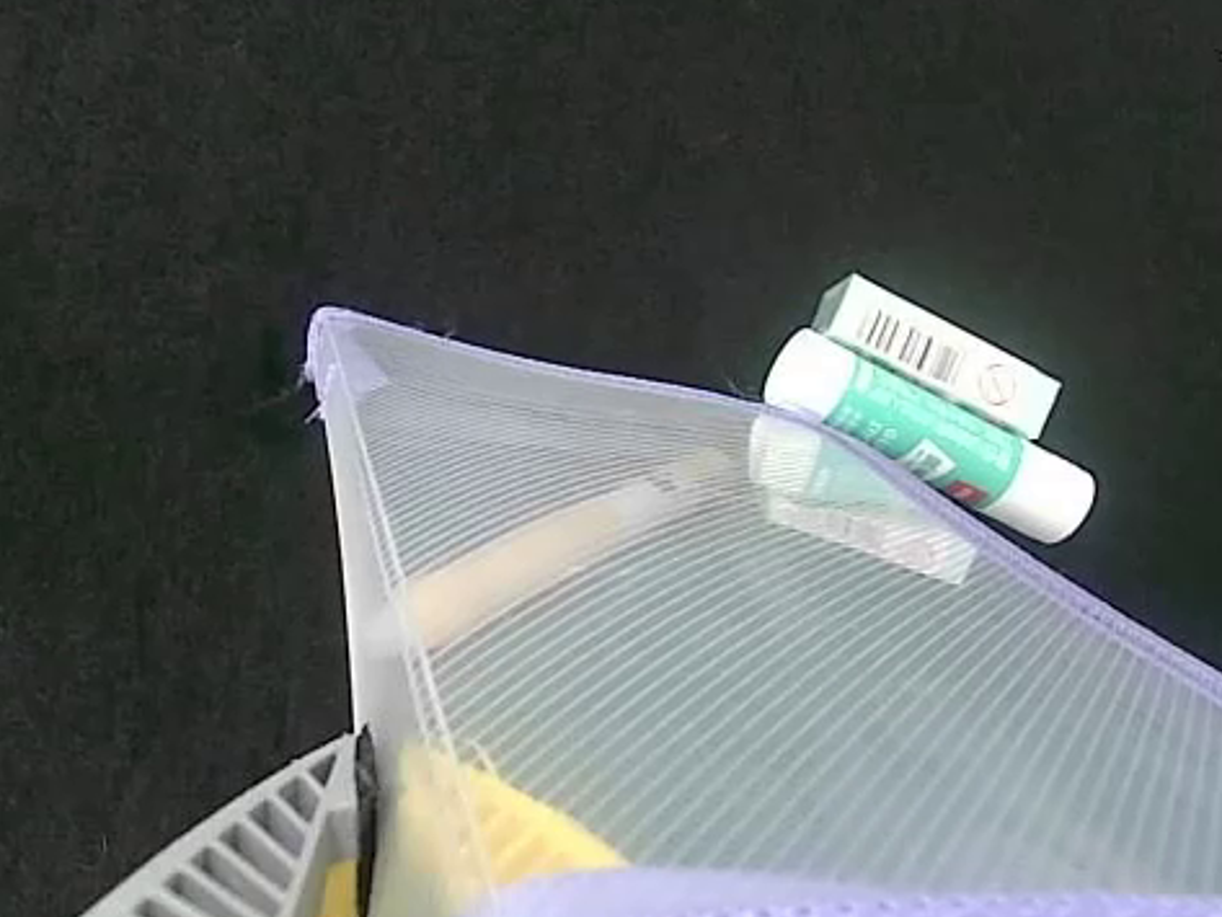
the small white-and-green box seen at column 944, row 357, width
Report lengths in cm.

About 1.6 cm.

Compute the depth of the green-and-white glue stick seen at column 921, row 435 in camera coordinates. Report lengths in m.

About 0.291 m.

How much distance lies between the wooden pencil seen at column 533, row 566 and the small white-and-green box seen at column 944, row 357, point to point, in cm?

About 13.8 cm.

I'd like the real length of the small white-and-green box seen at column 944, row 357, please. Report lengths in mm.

About 64 mm.

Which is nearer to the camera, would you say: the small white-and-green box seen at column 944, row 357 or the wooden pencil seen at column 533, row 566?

The wooden pencil.

